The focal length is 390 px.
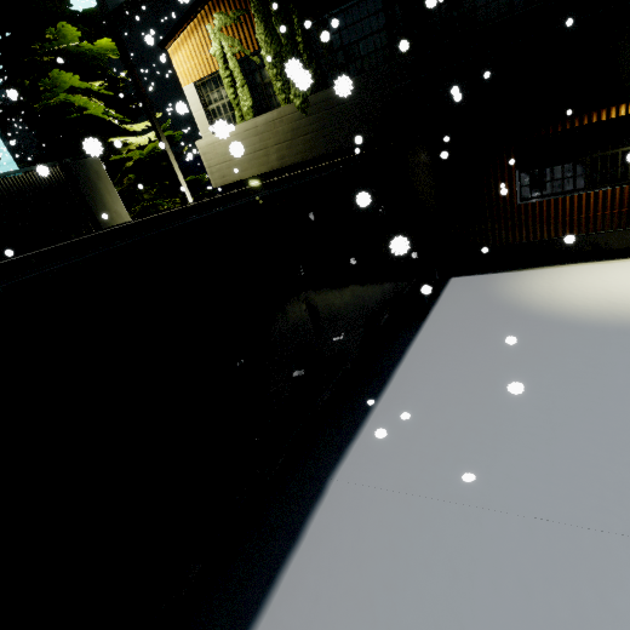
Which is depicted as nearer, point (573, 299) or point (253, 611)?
point (253, 611)

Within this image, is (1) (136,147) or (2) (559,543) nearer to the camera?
(2) (559,543)

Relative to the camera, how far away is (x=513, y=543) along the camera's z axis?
3.69 metres

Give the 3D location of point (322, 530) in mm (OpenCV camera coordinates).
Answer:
(104, 2609, 4498)

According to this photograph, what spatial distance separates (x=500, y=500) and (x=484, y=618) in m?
1.27

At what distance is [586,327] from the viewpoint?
23.2 feet

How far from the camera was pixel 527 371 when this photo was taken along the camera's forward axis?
6.29 meters

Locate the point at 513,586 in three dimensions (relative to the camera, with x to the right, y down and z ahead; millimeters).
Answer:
(1845, 2532, 3359)

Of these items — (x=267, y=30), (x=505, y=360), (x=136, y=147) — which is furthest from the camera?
(x=136, y=147)

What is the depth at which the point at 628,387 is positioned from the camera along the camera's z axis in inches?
209

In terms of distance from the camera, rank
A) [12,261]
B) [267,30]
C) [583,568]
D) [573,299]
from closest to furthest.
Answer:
[12,261] → [583,568] → [573,299] → [267,30]

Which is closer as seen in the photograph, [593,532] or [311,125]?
[593,532]

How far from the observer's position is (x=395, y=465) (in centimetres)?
508

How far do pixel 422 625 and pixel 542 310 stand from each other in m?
6.86

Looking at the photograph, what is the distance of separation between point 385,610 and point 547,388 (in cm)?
404

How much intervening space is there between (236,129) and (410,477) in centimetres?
1159

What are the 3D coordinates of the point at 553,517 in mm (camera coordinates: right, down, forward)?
(2479, 2115, 3797)

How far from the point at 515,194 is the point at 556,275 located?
2.33 m

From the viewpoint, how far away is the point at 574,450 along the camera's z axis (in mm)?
4536

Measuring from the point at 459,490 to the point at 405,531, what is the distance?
839 mm

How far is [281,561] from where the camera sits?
4.31 meters

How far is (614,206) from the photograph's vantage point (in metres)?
9.22

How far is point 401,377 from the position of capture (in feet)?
23.5
